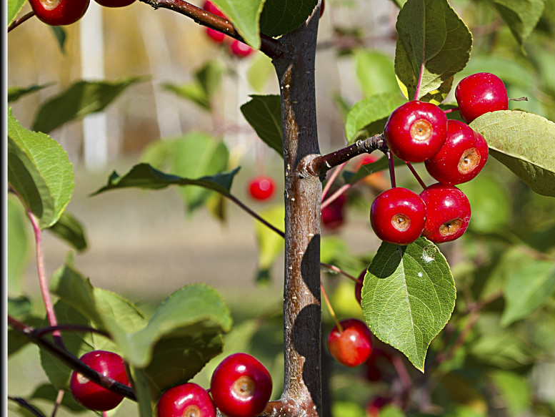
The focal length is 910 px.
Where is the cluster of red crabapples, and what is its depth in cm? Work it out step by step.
Position in the image: (184, 398)
Edge pixels: (70, 389), (268, 398)
Size in the image = sqrt((268 - 70)**2 + (398 - 389)**2) = 198 px
Real size ~ 5.7 cm
Distance = focal length * real size / size in the image = 910 * 5.7 / 198 = 26.2 cm
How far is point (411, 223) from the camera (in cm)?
26.2
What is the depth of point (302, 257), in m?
0.286
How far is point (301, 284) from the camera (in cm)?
28.6
